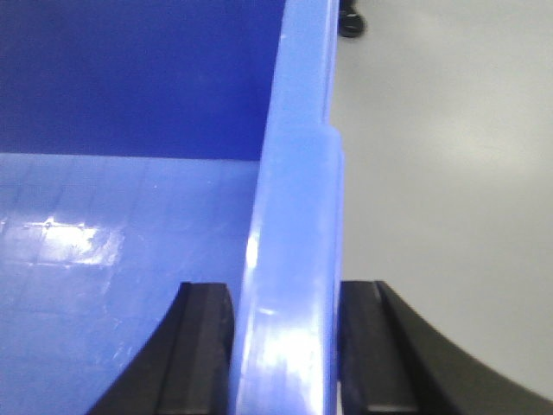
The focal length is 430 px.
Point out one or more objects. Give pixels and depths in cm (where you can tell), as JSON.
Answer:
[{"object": "blue bin", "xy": [294, 243], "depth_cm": 12.1}, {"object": "dark shoe", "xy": [350, 21]}]

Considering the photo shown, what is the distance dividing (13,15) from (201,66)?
0.096 metres

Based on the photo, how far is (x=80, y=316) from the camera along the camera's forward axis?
11.08 inches

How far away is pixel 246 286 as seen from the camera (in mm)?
116

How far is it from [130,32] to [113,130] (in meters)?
0.100

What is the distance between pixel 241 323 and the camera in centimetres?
10.9

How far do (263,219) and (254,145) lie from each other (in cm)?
18.1

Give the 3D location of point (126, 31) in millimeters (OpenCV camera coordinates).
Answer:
(-77, -84, 223)

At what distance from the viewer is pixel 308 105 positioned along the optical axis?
15.0cm

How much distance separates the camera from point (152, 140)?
313 millimetres

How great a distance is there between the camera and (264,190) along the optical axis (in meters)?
0.135

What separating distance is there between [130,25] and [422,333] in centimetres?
20.2

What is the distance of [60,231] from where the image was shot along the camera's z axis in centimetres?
31.0

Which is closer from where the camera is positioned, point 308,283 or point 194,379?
point 194,379

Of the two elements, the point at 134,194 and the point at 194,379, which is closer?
the point at 194,379

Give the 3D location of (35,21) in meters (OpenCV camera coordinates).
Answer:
(-0.123, -0.088, 0.220)

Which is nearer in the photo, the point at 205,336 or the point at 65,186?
the point at 205,336

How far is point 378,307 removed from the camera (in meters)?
0.106
